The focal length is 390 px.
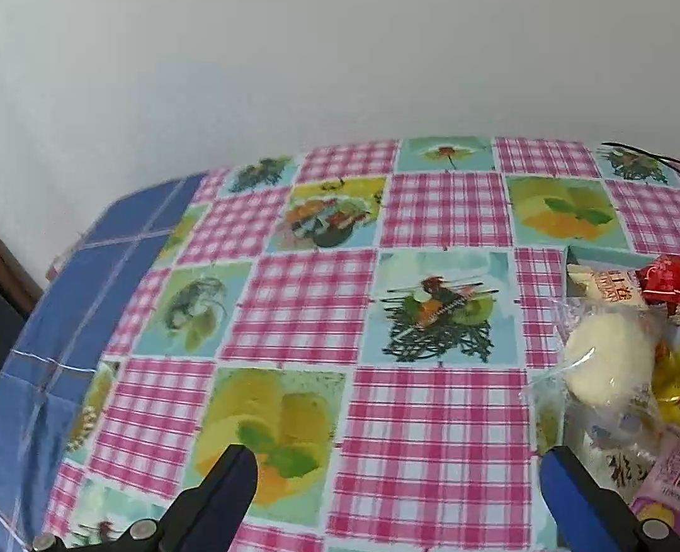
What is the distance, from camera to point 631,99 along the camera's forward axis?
36.5 cm

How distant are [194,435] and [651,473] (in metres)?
0.306

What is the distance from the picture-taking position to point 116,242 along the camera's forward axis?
0.547 m

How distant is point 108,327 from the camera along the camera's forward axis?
39.9 centimetres

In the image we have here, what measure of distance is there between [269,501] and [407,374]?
129 mm

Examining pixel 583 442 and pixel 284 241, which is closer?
pixel 583 442

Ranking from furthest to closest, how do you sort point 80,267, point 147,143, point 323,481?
point 147,143, point 80,267, point 323,481

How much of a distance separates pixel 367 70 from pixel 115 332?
439 millimetres

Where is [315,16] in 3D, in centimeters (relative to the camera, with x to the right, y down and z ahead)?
(-4.5, -34.7, 43.0)

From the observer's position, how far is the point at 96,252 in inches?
21.82

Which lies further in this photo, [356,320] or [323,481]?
[356,320]

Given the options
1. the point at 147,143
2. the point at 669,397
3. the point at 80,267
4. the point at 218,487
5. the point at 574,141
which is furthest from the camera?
the point at 147,143

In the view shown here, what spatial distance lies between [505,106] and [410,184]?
180 mm

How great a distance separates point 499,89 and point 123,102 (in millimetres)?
615

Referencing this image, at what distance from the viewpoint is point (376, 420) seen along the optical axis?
0.794 feet

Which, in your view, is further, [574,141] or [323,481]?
[574,141]

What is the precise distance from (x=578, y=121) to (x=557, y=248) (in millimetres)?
242

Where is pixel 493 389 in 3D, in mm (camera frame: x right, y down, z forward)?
(102, 74, 234)

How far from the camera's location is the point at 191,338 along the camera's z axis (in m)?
0.343

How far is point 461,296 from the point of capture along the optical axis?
297 millimetres

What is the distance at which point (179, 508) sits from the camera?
7.2 centimetres

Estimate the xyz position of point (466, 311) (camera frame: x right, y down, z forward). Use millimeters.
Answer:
(97, 26, 285)

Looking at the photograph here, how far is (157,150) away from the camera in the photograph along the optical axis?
0.623m
